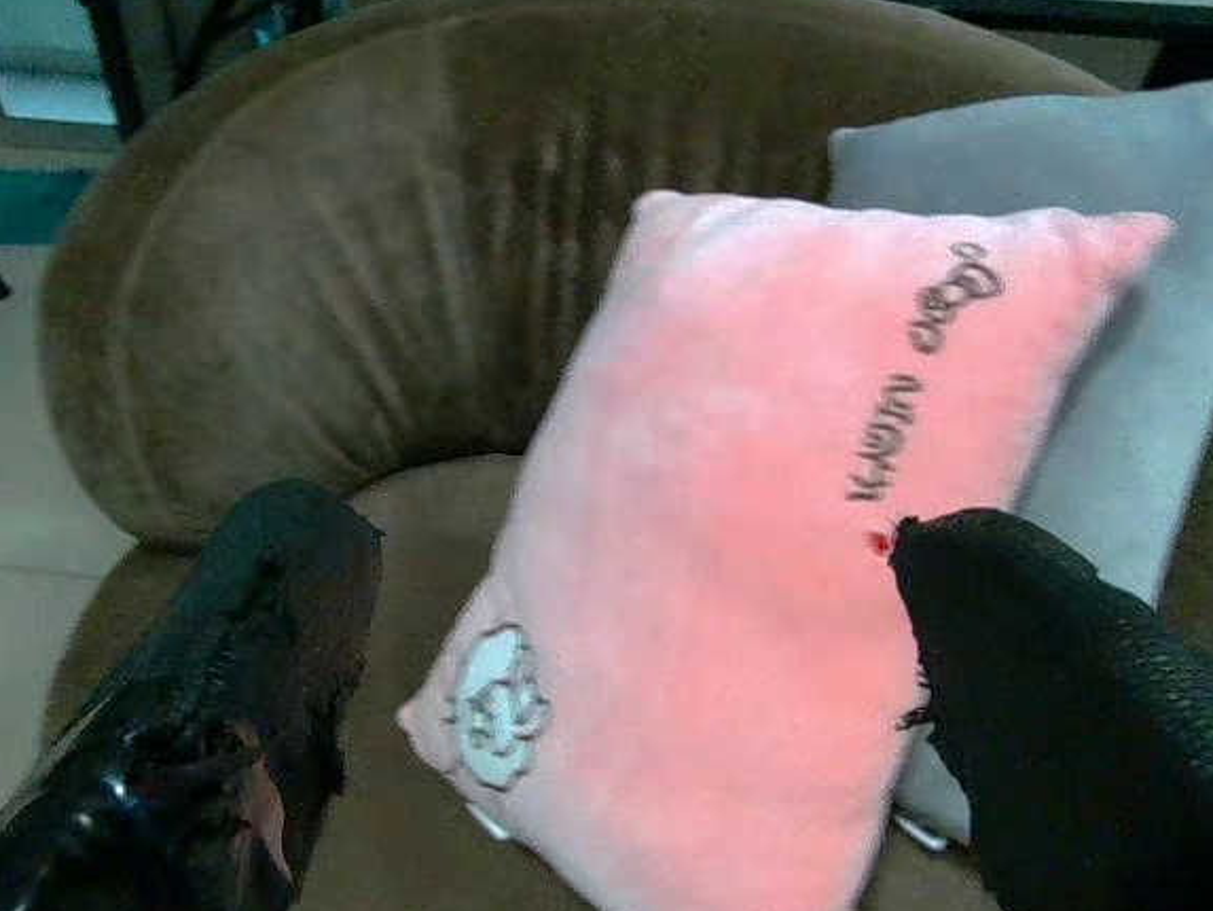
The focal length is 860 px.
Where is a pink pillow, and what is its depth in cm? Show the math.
Position in the image: (670, 691)
Opposite edges: (592, 900), (899, 214)
Apparent size = sqrt((899 - 592)**2 + (900 - 214)**2) = 752 px
Physical size ~ 36.2 cm
Distance = focal length * physical size / apparent size = 860 * 36.2 / 752 = 41.4 cm
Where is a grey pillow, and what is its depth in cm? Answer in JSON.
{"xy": [1169, 151], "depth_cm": 42.2}
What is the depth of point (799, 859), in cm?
37.2
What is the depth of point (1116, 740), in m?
0.067
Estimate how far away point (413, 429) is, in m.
0.737
